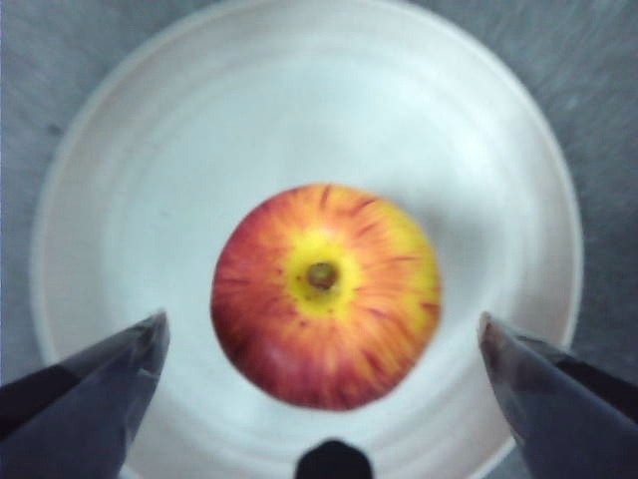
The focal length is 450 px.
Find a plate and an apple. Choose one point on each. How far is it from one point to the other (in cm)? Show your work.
Plate: at (300, 100), depth ≈ 20.3 cm
Apple: at (324, 293), depth ≈ 12.0 cm
Gap across the image ≈ 7.8 cm
Depth gap = 20.3 - 12.0 = 8.3 cm
Distance = sqrt(gap across the image^2 + depth gap^2) = sqrt(7.8^2 + 8.3^2) = 11.4 cm
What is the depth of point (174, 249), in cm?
19.8
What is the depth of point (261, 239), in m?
0.126
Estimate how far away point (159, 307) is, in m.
0.195
